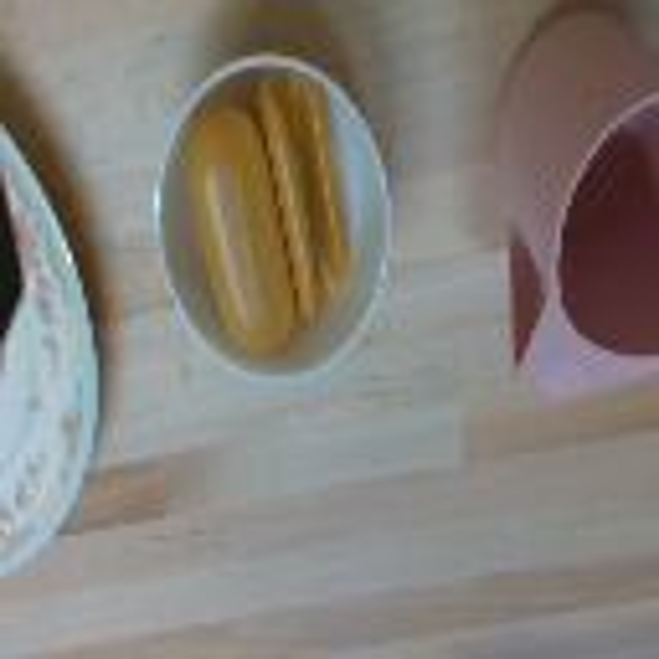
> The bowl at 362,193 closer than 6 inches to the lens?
Nope
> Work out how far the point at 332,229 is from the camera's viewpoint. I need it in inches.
13.2 inches.
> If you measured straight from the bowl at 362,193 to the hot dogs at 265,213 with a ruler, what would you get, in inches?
It comes to 2.2 inches.
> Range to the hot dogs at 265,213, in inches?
Maybe 12.2 inches.
